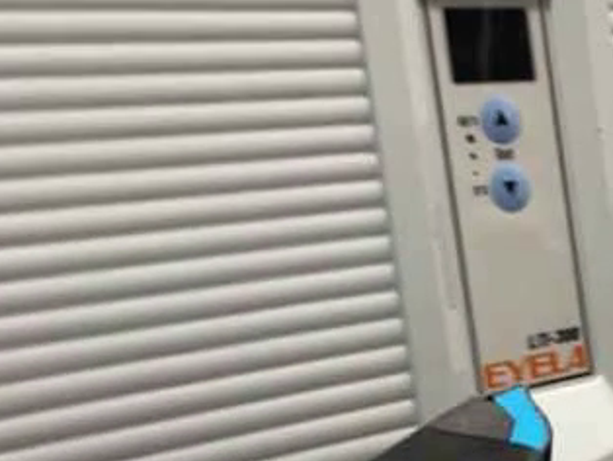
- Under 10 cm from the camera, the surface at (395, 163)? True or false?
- false
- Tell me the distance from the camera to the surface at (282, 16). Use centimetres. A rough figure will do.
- approximately 23 cm
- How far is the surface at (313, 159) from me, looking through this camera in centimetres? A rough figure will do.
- approximately 23 cm
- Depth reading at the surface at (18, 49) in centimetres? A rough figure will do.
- approximately 21 cm
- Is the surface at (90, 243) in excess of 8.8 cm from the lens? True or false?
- true
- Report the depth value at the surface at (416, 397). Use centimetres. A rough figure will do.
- approximately 23 cm
